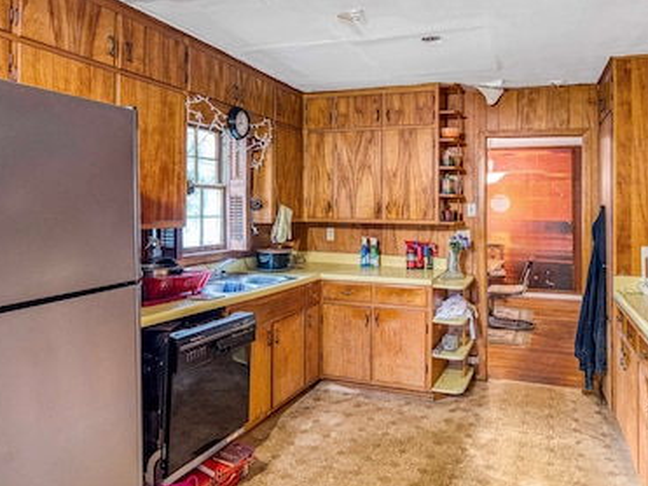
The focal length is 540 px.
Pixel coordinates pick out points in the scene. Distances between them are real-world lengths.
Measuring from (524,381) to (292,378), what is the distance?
6.79 ft

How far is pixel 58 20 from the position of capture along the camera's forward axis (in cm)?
262

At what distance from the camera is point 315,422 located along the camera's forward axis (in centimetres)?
368

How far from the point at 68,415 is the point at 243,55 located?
2.93 meters

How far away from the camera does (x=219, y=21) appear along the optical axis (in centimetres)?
322

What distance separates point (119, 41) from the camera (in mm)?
2946

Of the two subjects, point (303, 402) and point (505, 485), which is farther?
point (303, 402)

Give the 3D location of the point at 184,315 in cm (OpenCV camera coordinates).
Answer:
(-70, 37, 274)

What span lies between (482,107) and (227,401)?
335cm

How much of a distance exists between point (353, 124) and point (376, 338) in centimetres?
189

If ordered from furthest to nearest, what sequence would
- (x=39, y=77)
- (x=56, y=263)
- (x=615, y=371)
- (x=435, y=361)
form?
(x=435, y=361) > (x=615, y=371) > (x=39, y=77) > (x=56, y=263)

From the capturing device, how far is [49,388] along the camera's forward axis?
4.90 ft

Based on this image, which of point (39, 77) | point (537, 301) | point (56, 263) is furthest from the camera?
point (537, 301)

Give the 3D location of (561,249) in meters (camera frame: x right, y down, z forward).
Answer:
(3.81, 0.11, 8.50)

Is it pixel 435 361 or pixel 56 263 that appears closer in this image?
pixel 56 263

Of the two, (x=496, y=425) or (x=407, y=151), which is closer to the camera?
(x=496, y=425)

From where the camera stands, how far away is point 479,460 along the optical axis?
306cm

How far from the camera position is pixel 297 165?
4.93 m

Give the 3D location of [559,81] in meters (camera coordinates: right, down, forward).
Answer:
(1.86, -1.26, 4.29)

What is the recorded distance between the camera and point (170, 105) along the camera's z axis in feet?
10.9

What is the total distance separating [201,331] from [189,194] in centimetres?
153

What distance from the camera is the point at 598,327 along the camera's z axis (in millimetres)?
3903

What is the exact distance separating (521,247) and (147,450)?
25.1 feet
